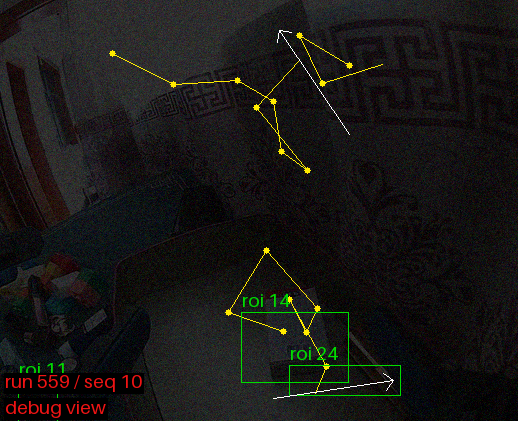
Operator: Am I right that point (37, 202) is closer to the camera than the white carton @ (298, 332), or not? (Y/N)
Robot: N.
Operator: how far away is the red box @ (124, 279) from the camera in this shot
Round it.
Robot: Approx. 24 cm.
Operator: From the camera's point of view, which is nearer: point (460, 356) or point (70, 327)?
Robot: Point (460, 356).
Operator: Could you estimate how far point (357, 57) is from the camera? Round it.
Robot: Approx. 10 cm.
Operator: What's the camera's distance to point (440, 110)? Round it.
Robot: Approx. 9 cm.
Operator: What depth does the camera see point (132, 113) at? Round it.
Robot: Approx. 64 cm.
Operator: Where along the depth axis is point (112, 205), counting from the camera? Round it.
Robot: Approx. 54 cm.
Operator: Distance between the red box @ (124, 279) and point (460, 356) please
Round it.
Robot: Approx. 31 cm.
